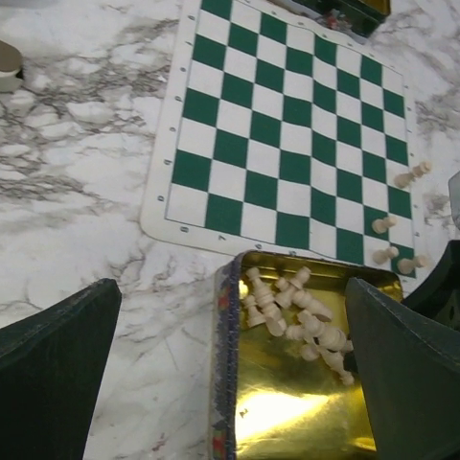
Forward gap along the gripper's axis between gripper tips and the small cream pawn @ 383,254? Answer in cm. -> 20 centimeters.
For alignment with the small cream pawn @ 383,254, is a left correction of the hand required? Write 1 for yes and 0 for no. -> 0
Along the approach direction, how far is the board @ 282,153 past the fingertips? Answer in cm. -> 28 centimeters.
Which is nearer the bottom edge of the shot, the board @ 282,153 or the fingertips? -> The fingertips.
